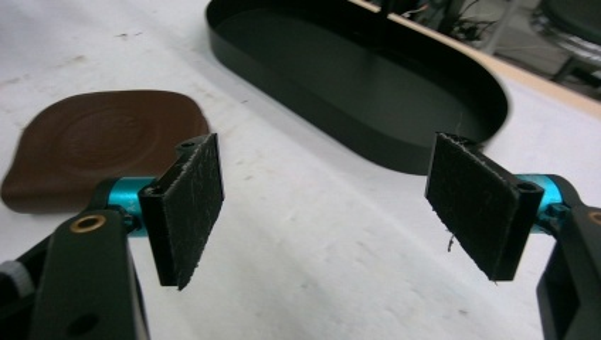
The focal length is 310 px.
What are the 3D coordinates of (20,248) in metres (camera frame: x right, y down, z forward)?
(-0.151, 0.043, 0.165)

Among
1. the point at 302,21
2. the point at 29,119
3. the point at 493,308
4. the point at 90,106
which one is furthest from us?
the point at 302,21

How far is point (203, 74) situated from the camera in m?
0.279

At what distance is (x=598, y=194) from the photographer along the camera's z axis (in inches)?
9.01

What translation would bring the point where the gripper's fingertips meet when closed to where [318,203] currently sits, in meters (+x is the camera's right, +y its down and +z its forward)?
(0.003, 0.015, 0.089)

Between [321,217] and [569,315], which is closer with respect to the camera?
[569,315]

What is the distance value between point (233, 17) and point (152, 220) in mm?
327

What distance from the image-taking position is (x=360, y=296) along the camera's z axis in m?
0.166

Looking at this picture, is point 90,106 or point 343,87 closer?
point 90,106

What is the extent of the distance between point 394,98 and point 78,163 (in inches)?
9.59

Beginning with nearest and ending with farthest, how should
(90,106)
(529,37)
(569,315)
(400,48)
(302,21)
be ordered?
(569,315) < (90,106) < (400,48) < (302,21) < (529,37)

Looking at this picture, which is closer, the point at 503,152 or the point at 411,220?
the point at 411,220

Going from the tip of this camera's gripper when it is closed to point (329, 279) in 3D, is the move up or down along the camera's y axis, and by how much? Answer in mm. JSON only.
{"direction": "down", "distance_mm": 54}

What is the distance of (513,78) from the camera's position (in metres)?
0.332

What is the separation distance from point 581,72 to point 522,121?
1.821 metres

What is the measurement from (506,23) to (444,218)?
1.765 metres

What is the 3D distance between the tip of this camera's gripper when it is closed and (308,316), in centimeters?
8.2

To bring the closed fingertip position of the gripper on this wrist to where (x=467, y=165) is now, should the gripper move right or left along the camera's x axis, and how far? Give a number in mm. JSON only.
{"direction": "right", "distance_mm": 40}

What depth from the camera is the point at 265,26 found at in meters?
0.342

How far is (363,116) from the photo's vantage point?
25.8cm

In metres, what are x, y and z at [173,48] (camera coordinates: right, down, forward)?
(-0.124, -0.119, 0.302)

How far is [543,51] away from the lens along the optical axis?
5.538 ft

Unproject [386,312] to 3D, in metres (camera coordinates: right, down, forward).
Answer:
(0.045, 0.075, 0.162)

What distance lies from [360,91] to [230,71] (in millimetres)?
122

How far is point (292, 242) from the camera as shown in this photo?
0.599 feet

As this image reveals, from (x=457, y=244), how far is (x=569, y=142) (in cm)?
16.9

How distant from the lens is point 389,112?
0.869ft
